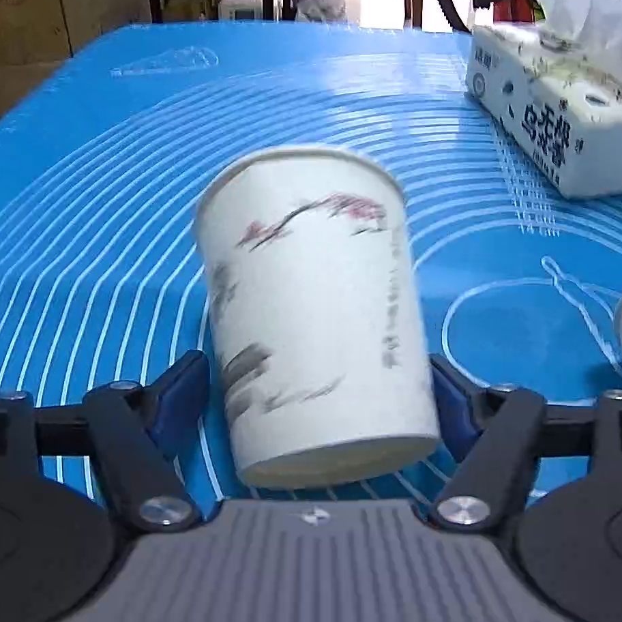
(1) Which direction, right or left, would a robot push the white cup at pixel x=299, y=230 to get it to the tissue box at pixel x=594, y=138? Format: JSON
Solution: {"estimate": "right"}
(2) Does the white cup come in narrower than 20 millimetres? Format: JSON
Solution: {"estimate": false}
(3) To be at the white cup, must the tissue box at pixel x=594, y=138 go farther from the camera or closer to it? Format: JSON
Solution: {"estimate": "closer"}
